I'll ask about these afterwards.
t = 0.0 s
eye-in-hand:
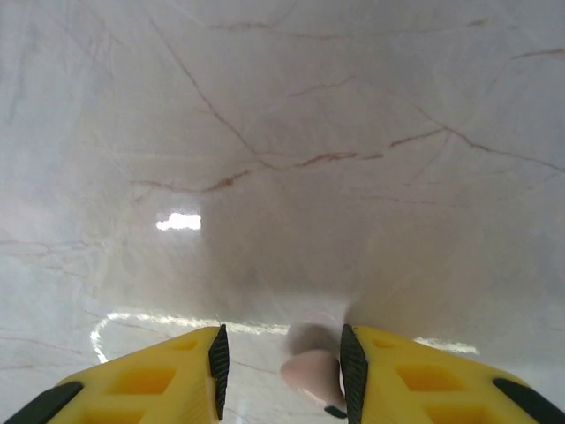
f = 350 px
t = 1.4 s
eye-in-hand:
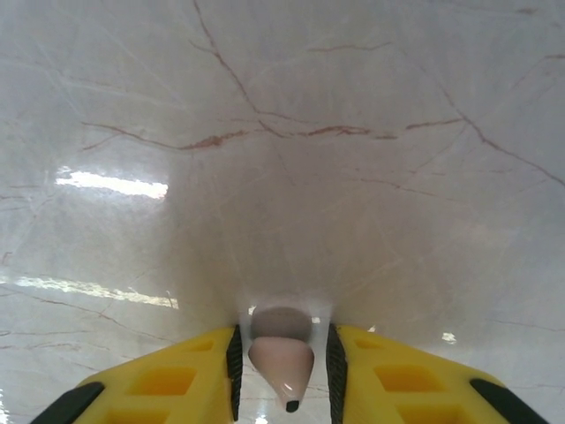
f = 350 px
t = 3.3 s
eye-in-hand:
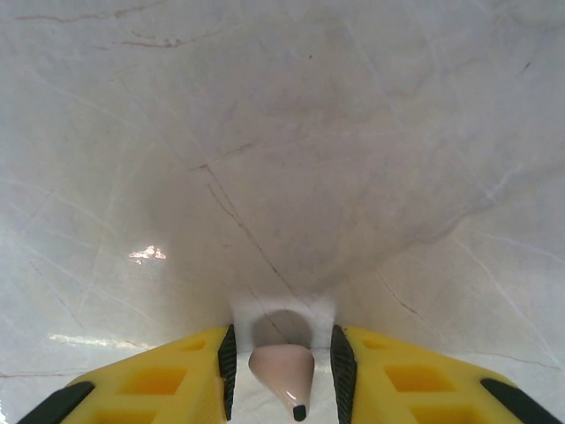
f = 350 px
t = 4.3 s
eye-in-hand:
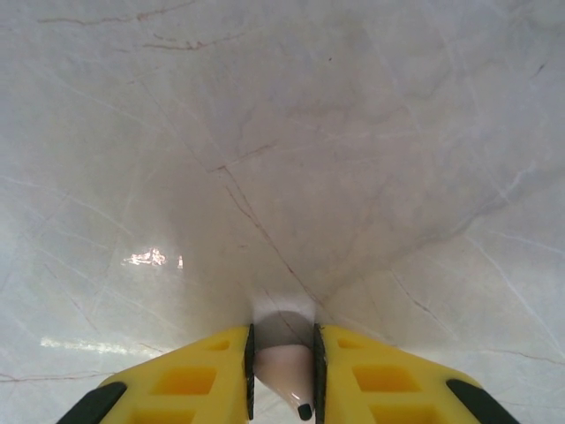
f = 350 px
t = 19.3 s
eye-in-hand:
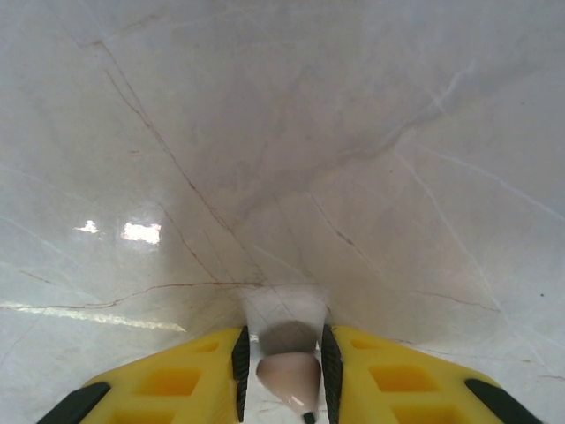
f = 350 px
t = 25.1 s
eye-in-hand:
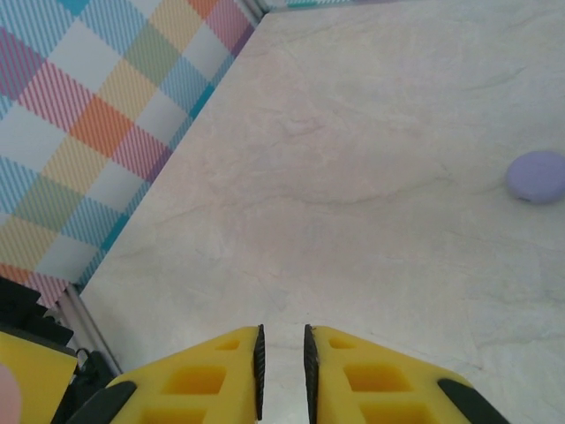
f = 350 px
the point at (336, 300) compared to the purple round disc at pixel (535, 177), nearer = the purple round disc at pixel (535, 177)
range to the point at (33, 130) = 587 millimetres
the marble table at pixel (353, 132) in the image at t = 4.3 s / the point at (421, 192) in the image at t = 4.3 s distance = 20 millimetres
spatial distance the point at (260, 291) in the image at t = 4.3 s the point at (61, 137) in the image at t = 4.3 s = 56 millimetres
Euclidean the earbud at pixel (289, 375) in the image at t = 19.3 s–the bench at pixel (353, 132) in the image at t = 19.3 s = 60 millimetres
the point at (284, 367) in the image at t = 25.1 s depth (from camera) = 379 millimetres
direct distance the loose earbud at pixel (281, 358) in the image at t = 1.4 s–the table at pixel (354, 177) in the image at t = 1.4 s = 49 millimetres
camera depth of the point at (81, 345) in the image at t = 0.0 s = 115 millimetres
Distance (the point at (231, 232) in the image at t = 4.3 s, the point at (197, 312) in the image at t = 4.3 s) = 25 millimetres
